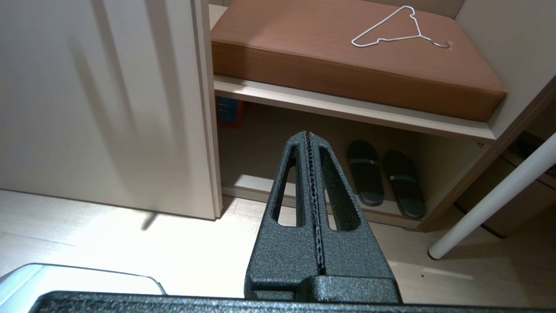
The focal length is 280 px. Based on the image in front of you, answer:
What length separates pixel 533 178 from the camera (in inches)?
23.19

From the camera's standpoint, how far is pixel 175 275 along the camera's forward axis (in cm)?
75.8

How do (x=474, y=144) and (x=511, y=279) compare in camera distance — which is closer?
(x=474, y=144)

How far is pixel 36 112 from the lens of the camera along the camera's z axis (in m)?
0.62

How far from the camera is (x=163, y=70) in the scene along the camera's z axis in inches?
20.15

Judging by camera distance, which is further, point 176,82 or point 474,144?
point 474,144

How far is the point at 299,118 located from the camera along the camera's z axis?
3.691 feet

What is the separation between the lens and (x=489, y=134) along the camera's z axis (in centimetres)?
63.3

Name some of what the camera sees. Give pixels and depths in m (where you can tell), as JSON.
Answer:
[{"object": "wire hanger", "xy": [398, 28]}, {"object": "cushion", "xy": [304, 48], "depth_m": 0.622}, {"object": "slippers", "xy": [405, 184], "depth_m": 0.915}]

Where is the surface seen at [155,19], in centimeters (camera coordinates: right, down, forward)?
(-19.6, -22.0, 44.5)

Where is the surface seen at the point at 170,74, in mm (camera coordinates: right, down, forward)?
(-199, -154, 516)

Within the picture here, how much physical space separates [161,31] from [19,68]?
12.70 inches

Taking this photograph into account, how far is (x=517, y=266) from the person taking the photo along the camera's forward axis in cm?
86.8

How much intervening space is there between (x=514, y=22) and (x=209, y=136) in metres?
0.74

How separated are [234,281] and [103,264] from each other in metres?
0.36

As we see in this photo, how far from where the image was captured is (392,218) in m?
0.89

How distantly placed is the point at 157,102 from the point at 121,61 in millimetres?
96

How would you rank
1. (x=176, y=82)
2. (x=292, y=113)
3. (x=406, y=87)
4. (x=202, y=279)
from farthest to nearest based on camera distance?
1. (x=292, y=113)
2. (x=202, y=279)
3. (x=406, y=87)
4. (x=176, y=82)
